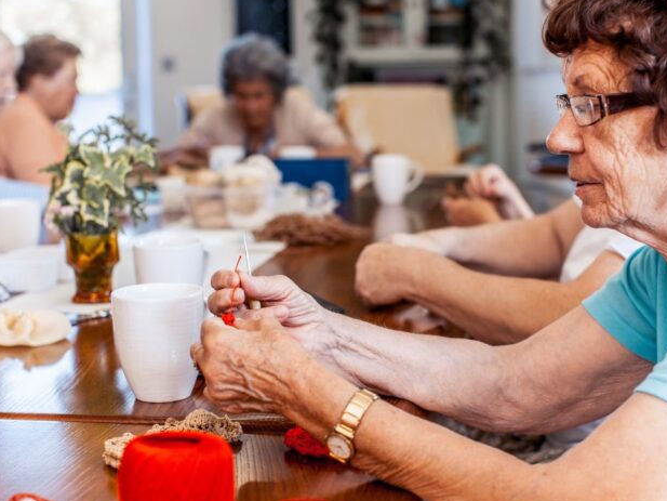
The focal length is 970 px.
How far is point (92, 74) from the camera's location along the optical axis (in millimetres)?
6604

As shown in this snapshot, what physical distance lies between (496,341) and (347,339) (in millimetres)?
433

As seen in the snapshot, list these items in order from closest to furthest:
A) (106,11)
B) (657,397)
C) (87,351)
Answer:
(657,397)
(87,351)
(106,11)

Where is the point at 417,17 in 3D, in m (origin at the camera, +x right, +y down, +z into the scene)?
(0.60, -1.66, 6.98)

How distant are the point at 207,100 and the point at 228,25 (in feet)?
7.25

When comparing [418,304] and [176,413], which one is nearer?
[176,413]

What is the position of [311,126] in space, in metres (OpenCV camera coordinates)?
(-0.09, -0.54, 4.26)

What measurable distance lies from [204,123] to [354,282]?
8.58 feet

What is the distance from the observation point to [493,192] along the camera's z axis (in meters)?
2.42

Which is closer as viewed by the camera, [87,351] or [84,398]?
[84,398]

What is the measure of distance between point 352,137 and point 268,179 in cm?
268

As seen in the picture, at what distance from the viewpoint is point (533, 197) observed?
3445 millimetres

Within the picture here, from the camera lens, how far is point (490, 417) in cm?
120

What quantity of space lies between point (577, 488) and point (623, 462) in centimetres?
4

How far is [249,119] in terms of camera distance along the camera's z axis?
13.7 ft

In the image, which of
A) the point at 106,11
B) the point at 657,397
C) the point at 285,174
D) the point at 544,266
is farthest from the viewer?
the point at 106,11

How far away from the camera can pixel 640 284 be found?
3.75 ft

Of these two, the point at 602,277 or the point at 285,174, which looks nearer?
the point at 602,277

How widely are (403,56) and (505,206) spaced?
4.74m

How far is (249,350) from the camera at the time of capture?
0.96 meters

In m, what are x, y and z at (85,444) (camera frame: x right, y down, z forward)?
(-0.24, 0.19, 0.94)

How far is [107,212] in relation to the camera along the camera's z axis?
1462mm

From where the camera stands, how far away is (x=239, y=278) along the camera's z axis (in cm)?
107
